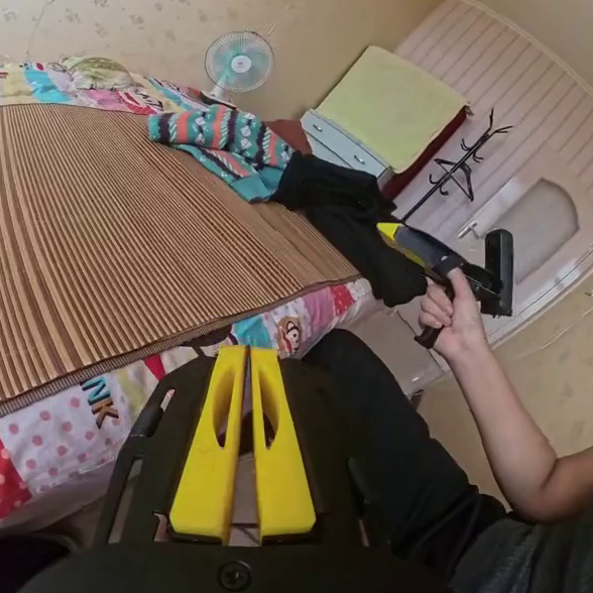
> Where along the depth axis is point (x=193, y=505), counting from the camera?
2.1 in
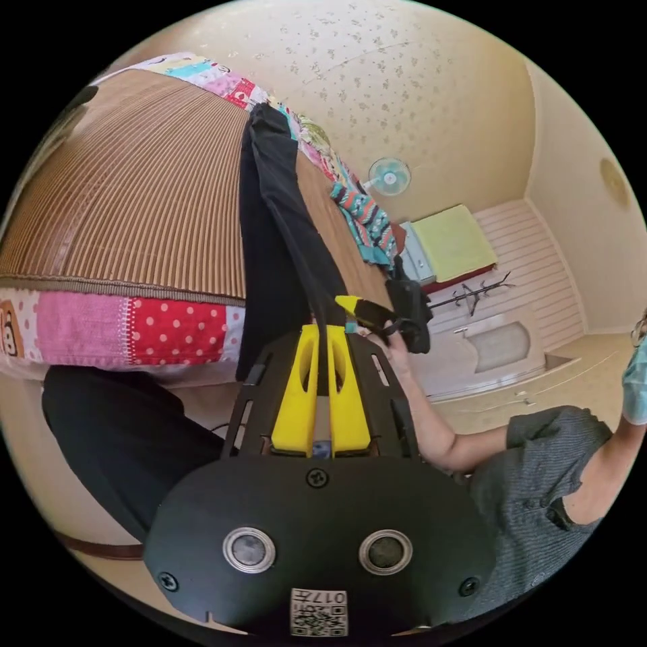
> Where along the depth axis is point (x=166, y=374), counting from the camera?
7.5 in
